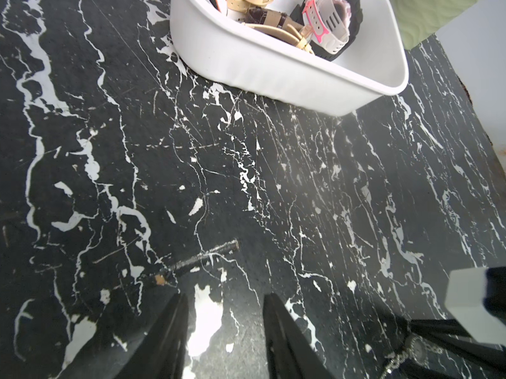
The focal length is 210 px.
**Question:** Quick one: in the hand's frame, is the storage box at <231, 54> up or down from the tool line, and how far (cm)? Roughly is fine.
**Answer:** up: 10 cm

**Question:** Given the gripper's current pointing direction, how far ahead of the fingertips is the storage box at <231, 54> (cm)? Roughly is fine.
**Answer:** 13 cm

